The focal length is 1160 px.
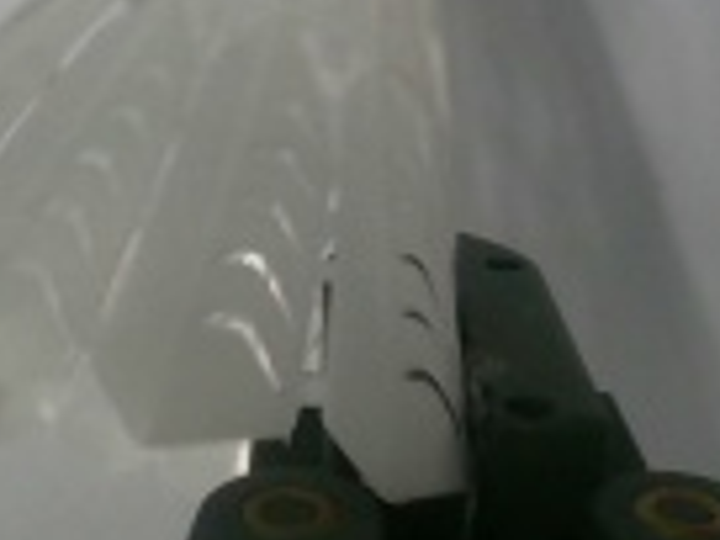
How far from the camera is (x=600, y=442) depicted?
0.08 meters

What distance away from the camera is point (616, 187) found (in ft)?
0.47

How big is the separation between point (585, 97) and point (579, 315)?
1.06 inches

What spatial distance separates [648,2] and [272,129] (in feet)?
0.27

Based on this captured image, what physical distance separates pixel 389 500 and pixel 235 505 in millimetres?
11

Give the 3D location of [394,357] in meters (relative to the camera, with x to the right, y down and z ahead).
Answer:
(0.002, 0.006, 0.078)

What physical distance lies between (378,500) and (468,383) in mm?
11

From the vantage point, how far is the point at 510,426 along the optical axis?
0.251ft

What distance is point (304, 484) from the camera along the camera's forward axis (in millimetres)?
75

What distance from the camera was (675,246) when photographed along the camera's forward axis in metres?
0.14

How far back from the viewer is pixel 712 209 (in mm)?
142

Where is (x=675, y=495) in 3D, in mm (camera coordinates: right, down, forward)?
(20, 14, 74)

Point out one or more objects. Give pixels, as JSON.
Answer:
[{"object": "white shuttlecock", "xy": [246, 140]}]

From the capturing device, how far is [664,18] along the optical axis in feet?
0.46

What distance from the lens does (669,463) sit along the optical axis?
0.14 m
